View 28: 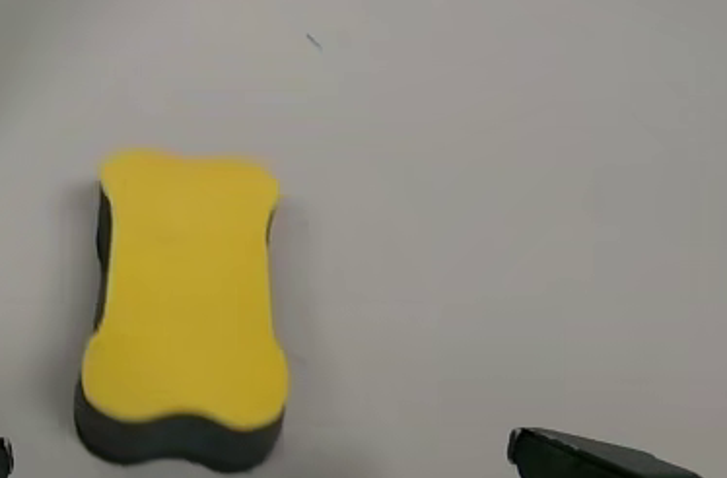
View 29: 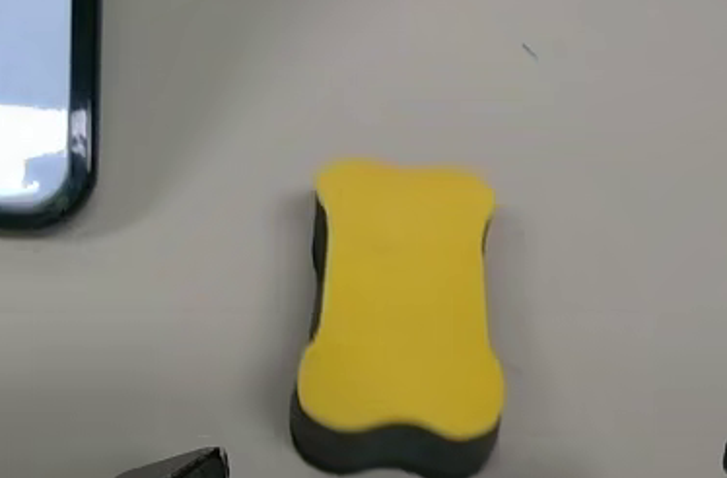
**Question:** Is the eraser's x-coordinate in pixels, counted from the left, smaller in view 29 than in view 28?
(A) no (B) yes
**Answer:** A

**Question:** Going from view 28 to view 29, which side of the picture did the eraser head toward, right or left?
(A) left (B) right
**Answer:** B

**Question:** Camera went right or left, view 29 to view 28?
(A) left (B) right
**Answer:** B

